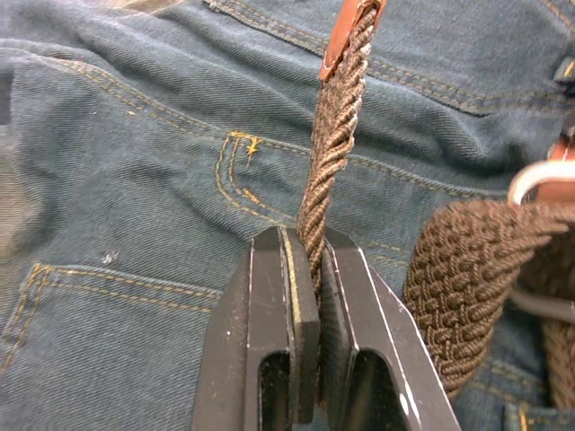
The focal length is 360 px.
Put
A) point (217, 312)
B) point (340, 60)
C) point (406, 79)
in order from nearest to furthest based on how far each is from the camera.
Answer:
point (217, 312), point (340, 60), point (406, 79)

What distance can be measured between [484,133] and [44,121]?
21.1 centimetres

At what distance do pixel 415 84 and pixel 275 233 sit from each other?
12.3cm

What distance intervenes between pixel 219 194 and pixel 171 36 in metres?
0.107

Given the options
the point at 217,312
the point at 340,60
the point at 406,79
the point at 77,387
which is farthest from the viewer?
the point at 406,79

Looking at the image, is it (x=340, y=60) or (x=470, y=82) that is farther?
(x=470, y=82)

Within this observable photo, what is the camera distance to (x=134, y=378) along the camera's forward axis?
0.121 meters

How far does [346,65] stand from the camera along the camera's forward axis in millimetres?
86

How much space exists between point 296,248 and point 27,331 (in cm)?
12.6

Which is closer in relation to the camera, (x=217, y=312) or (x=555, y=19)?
(x=217, y=312)

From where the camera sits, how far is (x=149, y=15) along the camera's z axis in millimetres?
204

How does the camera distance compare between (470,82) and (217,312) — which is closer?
(217,312)

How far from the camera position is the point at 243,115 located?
6.72 inches

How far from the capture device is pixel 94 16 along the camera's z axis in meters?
0.210

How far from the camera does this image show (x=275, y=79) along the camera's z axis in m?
0.177

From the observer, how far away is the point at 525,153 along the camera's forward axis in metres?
0.135

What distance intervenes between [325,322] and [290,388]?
0.046 ft

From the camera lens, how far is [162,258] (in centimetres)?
14.6

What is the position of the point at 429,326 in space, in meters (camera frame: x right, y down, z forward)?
(0.034, 0.026, 0.083)

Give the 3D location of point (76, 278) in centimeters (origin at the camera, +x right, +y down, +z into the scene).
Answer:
(-8.7, 2.7, 14.6)

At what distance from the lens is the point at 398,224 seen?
138 mm

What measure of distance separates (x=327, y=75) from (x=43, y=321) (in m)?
0.142

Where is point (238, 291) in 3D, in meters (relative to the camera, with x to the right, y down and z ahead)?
(-0.009, 0.015, 0.068)
